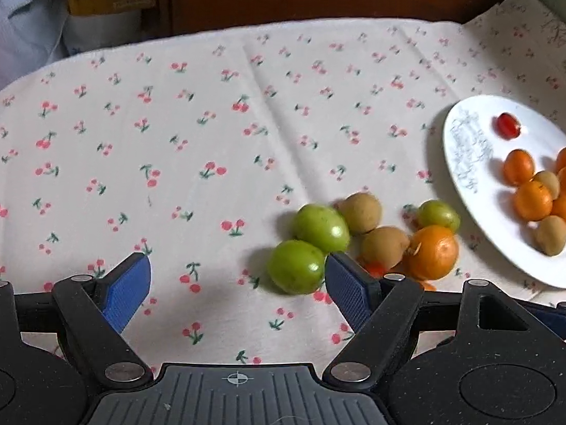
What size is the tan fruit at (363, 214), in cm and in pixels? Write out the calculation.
Actual size ~ 2.5 cm
Edge pixels: (352, 194), (372, 229)
Size in pixels = sqrt((372 - 352)**2 + (229 - 194)**2) = 40 px
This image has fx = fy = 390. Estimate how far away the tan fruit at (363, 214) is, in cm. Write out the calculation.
Depth = focal length * actual size / size in pixels = 390 * 2.5 / 40 = 24.4 cm
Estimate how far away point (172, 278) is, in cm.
21.1
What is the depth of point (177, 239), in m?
0.227
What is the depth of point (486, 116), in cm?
30.7
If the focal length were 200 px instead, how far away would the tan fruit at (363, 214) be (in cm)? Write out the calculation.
Depth = focal length * actual size / size in pixels = 200 * 2.5 / 40 = 12.5 cm
